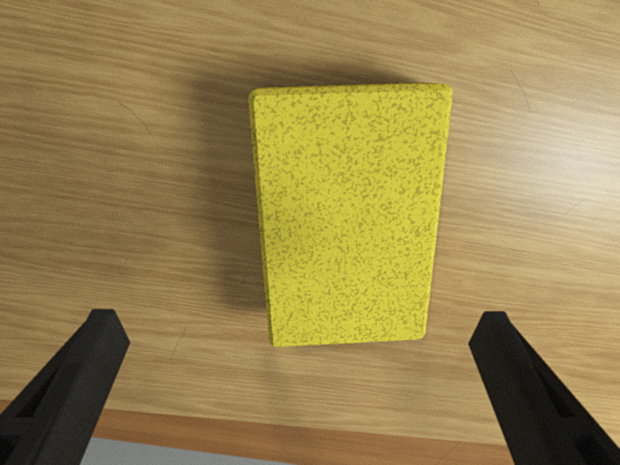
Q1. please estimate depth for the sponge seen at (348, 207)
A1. 142 millimetres

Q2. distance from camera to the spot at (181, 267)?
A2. 180 millimetres

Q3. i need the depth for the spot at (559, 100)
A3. 158 millimetres

